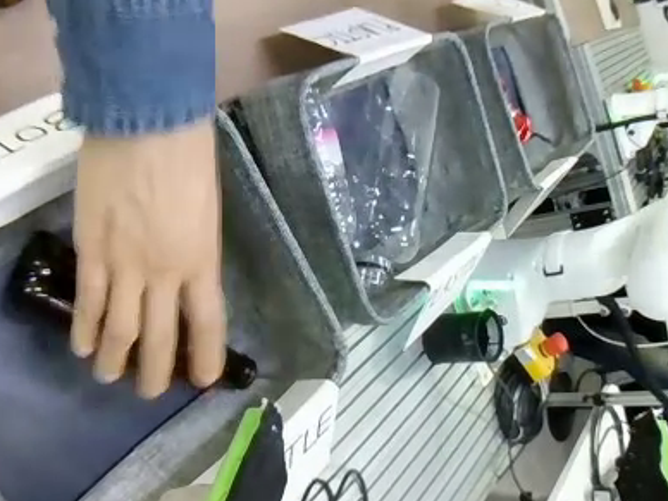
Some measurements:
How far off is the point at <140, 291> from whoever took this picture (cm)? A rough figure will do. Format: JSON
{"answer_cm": 33}

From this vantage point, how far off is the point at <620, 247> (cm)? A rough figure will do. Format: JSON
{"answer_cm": 88}

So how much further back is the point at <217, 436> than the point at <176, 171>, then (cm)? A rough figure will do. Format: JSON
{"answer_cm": 13}

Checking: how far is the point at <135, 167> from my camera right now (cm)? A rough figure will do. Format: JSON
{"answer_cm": 30}

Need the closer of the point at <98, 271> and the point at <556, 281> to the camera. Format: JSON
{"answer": "point at <98, 271>"}

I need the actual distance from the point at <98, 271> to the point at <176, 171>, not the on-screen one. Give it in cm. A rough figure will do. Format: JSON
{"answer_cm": 7}

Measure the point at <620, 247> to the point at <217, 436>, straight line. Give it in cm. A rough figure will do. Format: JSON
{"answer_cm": 69}

